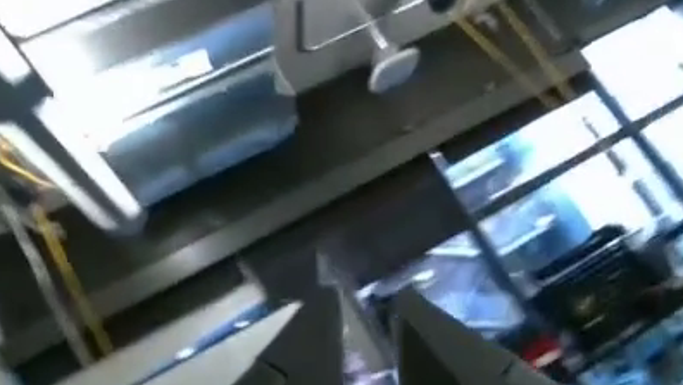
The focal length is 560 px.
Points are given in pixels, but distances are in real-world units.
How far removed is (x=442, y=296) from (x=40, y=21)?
265.3 centimetres

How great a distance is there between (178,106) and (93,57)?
1.845ft

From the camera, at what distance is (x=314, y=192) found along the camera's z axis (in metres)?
3.513

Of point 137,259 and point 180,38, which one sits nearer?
point 180,38

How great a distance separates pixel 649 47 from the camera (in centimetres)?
391.0

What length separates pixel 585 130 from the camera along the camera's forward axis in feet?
12.455

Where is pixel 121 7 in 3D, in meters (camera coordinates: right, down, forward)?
(-0.877, -0.734, 2.218)

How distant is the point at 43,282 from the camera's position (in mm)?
3305

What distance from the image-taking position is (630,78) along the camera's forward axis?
12.680 ft

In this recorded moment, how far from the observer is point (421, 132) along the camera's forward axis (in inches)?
143.66

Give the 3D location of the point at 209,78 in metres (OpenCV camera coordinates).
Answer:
(-0.663, -0.569, 2.805)

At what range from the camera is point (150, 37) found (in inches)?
94.80

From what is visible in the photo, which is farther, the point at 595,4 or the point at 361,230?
the point at 595,4

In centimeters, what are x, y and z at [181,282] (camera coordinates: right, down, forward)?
(-98.4, 55.4, 339.7)

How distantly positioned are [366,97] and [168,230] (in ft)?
5.011

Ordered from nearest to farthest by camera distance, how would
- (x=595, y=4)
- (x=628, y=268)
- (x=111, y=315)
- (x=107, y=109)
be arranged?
1. (x=628, y=268)
2. (x=107, y=109)
3. (x=111, y=315)
4. (x=595, y=4)

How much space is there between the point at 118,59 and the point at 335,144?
1.538 metres

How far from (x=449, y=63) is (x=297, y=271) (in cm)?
170.8

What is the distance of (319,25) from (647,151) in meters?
2.352

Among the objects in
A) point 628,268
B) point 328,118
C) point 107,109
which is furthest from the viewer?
point 328,118

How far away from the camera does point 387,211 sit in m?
3.623

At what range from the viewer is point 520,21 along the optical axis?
389.8 cm

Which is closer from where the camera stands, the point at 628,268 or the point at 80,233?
the point at 628,268
